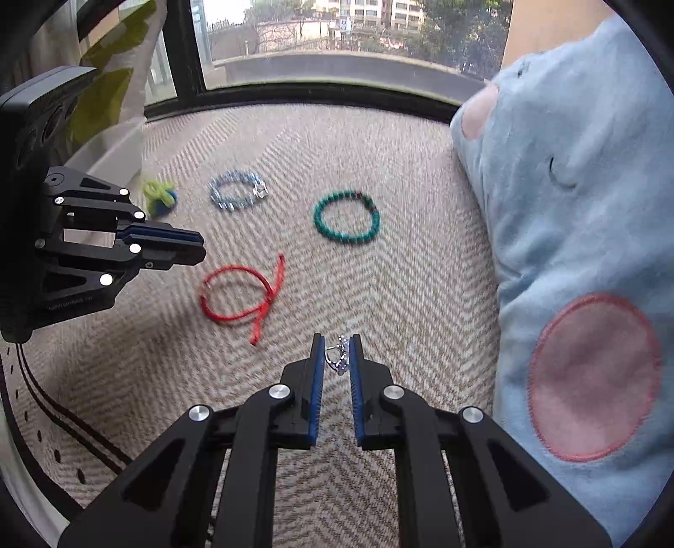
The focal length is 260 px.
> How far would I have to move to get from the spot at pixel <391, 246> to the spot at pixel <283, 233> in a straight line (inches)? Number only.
3.5
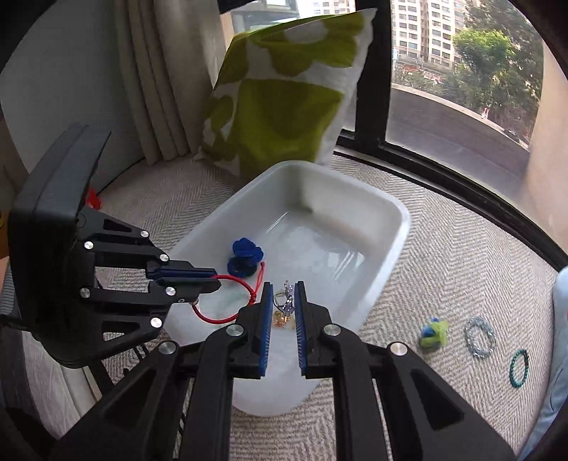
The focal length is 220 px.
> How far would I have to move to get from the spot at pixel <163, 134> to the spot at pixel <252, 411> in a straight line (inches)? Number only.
25.1
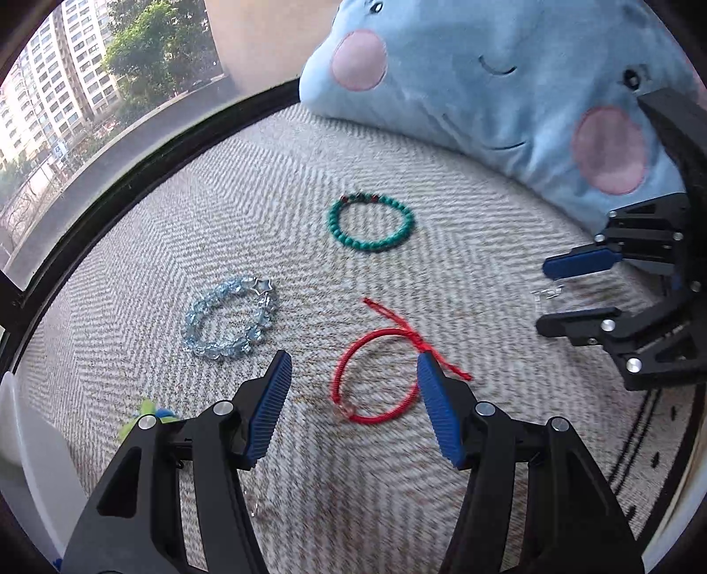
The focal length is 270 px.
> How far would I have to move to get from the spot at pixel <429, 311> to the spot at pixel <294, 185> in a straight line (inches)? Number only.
6.4
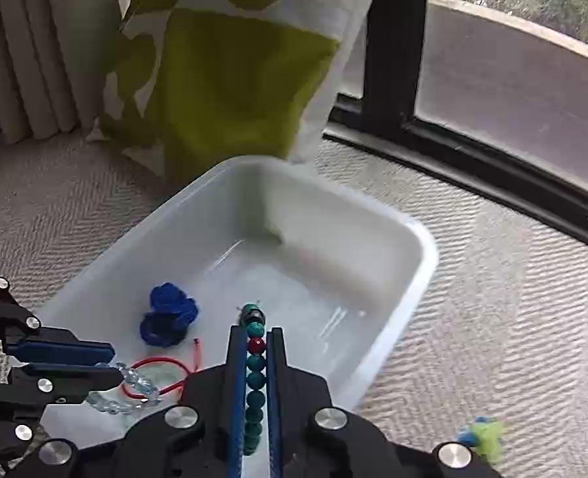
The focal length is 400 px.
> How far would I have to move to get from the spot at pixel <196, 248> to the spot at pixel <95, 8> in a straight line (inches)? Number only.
16.7
